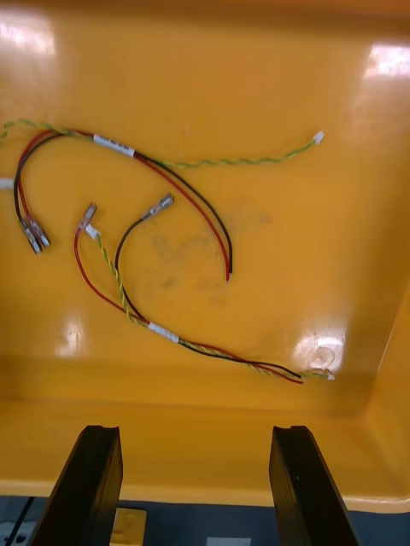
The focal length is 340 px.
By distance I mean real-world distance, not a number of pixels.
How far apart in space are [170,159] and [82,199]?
0.191ft

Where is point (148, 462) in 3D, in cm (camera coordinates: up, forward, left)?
(-13.1, 23.1, 3.4)

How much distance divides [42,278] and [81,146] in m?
0.09

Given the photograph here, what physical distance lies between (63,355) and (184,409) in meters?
0.10

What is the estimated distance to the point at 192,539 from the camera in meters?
1.63

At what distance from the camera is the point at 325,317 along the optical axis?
0.24 meters

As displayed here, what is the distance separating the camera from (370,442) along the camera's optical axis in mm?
254

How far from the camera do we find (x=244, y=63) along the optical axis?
0.569 feet

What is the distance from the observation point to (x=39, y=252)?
0.21 m

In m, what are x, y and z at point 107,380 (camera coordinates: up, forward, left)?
(-0.083, 0.258, 0.070)

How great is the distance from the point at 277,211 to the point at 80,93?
0.13 m

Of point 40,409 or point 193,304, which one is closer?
point 193,304

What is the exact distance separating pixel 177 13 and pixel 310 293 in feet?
0.58

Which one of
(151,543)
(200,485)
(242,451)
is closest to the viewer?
(200,485)

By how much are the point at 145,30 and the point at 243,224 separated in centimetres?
11.5

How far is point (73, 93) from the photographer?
0.18m

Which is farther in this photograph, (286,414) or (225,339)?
(286,414)

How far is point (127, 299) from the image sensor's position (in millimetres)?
228

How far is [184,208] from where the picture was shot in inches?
8.04

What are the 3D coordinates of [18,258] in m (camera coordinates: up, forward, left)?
(0.009, 0.217, 0.116)

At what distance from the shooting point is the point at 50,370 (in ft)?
0.83

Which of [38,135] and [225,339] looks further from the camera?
[225,339]

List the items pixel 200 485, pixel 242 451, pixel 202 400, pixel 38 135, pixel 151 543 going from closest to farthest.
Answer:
1. pixel 38 135
2. pixel 200 485
3. pixel 242 451
4. pixel 202 400
5. pixel 151 543
